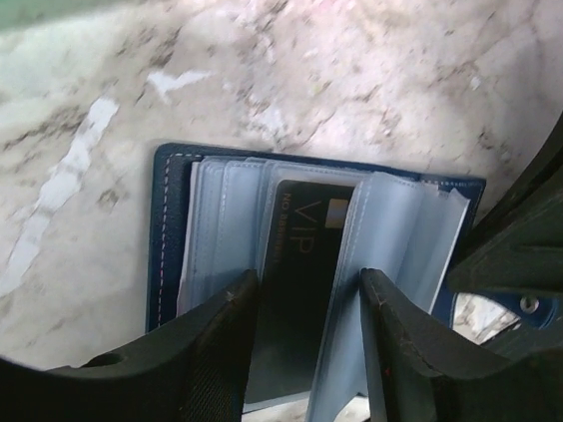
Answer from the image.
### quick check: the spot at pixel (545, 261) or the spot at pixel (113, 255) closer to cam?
the spot at pixel (113, 255)

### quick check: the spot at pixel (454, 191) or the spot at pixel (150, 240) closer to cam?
the spot at pixel (150, 240)

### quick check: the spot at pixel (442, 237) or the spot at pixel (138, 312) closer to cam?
the spot at pixel (138, 312)

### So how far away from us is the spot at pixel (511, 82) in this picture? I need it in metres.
0.196 metres

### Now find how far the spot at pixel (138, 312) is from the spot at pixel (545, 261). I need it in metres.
0.162 metres

